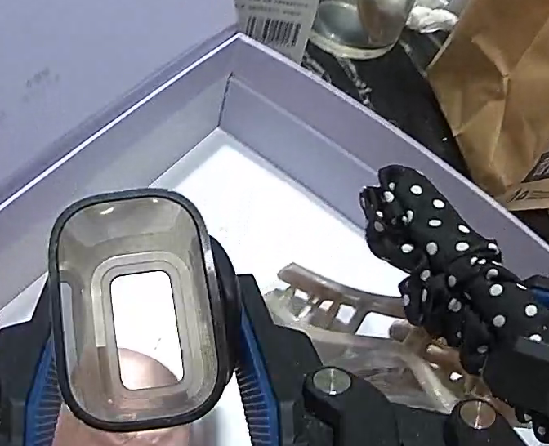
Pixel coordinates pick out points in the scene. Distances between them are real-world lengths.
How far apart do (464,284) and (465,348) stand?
17mm

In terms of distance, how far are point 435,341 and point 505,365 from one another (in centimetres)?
3.1

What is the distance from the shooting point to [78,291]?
8.8cm

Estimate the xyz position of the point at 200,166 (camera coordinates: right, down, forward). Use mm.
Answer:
(-33, -25, 219)

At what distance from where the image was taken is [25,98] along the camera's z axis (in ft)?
0.409

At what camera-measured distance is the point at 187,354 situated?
90 millimetres

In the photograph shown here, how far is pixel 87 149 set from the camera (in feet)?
0.490

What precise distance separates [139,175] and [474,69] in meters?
0.183

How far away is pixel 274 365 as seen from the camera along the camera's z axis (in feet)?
0.297

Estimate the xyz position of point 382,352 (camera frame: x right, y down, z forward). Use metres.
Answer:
(0.036, 0.042, 0.158)

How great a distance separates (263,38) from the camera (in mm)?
245

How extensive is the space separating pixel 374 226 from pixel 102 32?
10.0cm

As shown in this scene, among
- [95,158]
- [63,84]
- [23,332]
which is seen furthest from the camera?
[95,158]

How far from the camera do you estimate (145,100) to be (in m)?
0.163

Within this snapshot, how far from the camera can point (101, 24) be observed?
138mm

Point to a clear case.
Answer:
(136, 318)

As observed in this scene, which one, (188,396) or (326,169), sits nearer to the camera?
(188,396)

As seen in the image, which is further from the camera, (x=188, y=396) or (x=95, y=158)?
(x=95, y=158)
